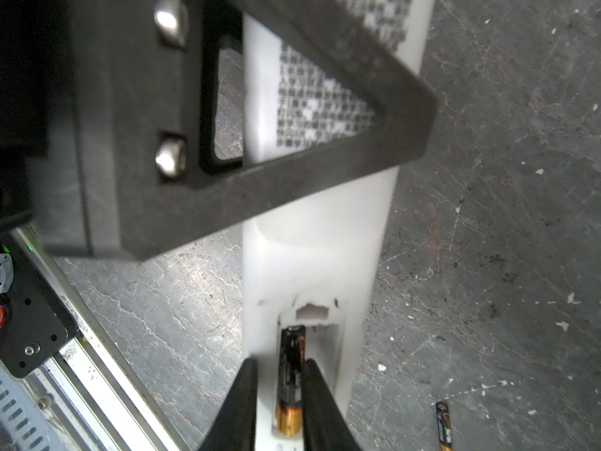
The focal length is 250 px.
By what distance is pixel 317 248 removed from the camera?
7.9 cm

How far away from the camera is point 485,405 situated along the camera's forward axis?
252 millimetres

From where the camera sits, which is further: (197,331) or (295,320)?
(197,331)

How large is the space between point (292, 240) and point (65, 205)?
5.3 cm

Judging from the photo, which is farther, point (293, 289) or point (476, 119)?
point (476, 119)

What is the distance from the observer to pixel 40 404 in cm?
22.8

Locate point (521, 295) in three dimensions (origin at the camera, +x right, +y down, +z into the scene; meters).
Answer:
(0.202, 0.060, 0.249)

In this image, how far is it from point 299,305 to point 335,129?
5.4 centimetres

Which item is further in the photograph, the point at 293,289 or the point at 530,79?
the point at 530,79

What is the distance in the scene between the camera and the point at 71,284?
23.1cm

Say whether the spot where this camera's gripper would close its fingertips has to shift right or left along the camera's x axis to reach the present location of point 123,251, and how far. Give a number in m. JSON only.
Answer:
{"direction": "left", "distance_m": 0.026}

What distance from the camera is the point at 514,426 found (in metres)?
0.254

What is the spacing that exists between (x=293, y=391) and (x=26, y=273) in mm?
288

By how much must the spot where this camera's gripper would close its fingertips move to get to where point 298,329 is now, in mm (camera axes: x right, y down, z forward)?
(8, -14, 2)

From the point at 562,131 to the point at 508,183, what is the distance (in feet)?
0.203

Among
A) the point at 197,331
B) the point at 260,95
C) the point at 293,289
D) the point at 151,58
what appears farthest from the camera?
the point at 197,331

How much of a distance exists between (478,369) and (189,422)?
0.918 ft

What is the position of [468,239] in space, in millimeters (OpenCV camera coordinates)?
(153, 12, 245)

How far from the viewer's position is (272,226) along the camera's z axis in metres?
0.075

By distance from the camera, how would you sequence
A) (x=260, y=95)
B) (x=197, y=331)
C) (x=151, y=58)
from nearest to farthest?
(x=151, y=58), (x=260, y=95), (x=197, y=331)

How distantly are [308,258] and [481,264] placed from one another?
0.234 metres

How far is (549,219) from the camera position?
0.812ft

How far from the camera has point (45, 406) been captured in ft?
0.747

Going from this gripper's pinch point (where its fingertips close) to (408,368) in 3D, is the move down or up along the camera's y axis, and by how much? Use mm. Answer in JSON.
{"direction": "down", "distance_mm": 76}

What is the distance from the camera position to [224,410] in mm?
64

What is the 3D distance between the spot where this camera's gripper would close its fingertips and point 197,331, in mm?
175

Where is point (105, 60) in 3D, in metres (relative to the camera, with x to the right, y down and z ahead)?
(-0.031, -0.025, 0.038)
